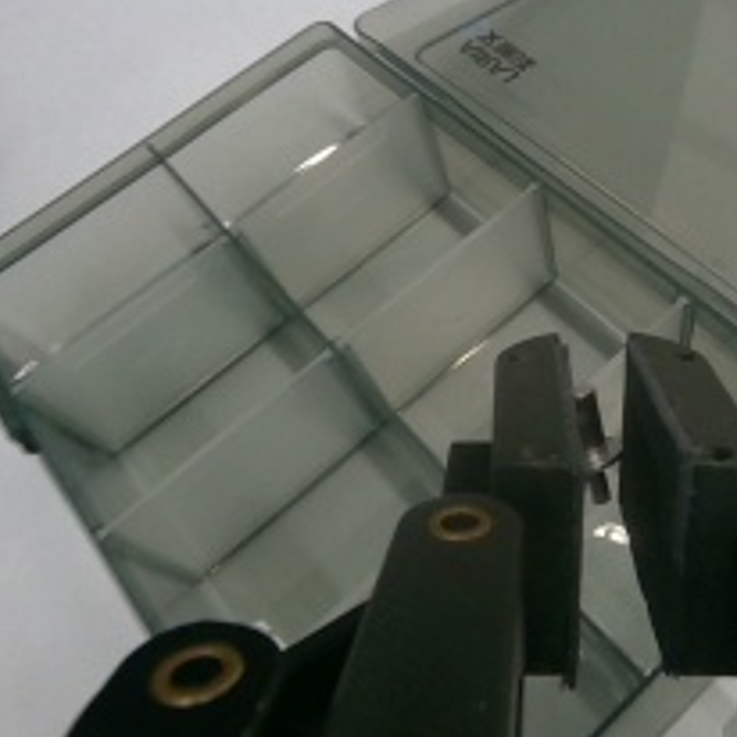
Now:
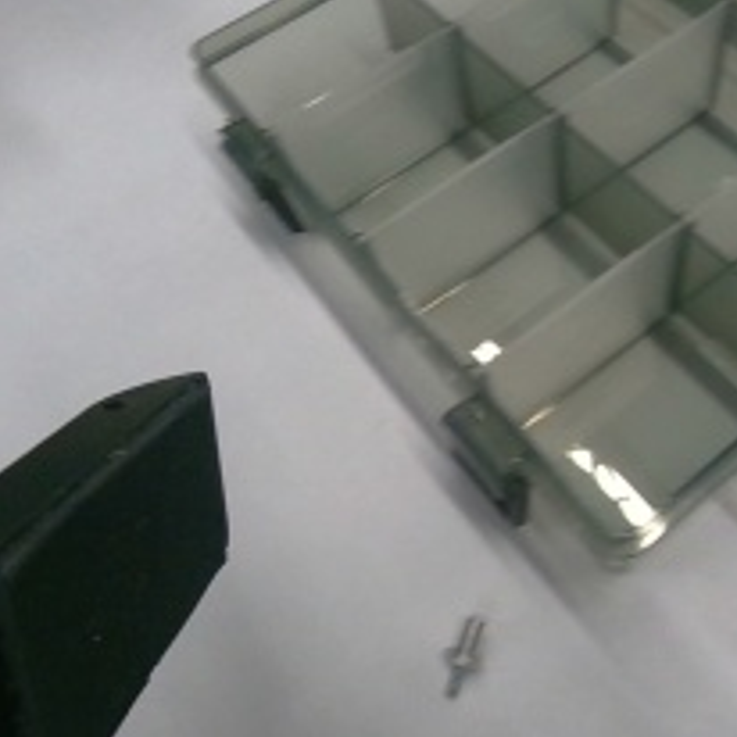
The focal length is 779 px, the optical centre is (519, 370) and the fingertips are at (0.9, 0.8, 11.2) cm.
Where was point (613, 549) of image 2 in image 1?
out of view
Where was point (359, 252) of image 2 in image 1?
[103, 546]
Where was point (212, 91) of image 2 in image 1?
out of view
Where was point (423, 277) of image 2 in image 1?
[224, 524]
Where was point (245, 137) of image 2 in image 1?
out of view
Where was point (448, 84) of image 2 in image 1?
[246, 286]
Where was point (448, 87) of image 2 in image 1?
[248, 288]
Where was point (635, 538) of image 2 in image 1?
out of view
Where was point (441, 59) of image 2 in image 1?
[229, 264]
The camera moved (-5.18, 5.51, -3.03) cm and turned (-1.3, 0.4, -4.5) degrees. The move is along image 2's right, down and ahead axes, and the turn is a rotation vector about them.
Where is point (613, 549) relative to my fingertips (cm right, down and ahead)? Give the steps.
Match in image 1: out of view, so can't triangulate
Depth by eye ≈ 15.4 cm
Right of the camera = (x − centre x) × depth / focal length = (613 − 519) × 15.4 / 779 = 1.9 cm
Down from the camera = (y − centre y) × depth / focal length = (549 − 370) × 15.4 / 779 = 3.5 cm
Offset = (right, down, depth) − fingertips = (1.9, 3.5, 15.4) − (0.9, 0.8, 11.2) = (1.0, 2.7, 4.2) cm
Would the fingertips close on that exact spot? no
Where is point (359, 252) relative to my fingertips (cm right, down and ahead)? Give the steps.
Match in image 1: (103, 546)
Lens distortion: small
Corrected for the turn = (103, 546) rotated by (1.3, -0.4, 4.5) degrees = (86, 495)
Shift in x = 86 − 359 = -273 px
Pixels from centre = 86 − 519 = -433 px
Depth = (focal length × move right − pixels from centre × move ahead) / shift = (779 × (-5.18) − (-433) × (-3.03)) / (-273) = (-4035.22 − 1311.99) / (-273) = -5347.21 / (-273) = 19.6 cm
Right of the camera = (x − centre x) × depth / focal length = (359 − 519) × 19.6 / 779 = -4.0 cm
Down from the camera = (y − centre y) × depth / focal length = (252 − 370) × 19.6 / 779 = -3.0 cm
Offset = (right, down, depth) − fingertips = (-4.0, -3.0, 19.6) − (0.9, 0.8, 11.2) = (-4.9, -3.8, 8.4) cm
Would the fingertips close on that exact spot? no
